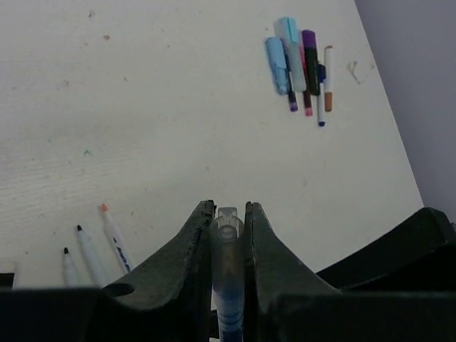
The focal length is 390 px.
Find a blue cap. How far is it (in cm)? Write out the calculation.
Location: (275, 46)
Endpoints: (272, 37), (284, 93)
Size in pixels = √((284 − 272)² + (93 − 37)²) = 57 px
Actual size ≈ 8.3 cm
Depth = focal length × actual size / size in pixels = 390 × 8.3 / 57 = 56.8 cm
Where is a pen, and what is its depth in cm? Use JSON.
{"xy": [91, 258], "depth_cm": 32.7}
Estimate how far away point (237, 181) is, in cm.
45.8
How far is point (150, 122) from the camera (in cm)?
40.4
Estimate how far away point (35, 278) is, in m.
0.301
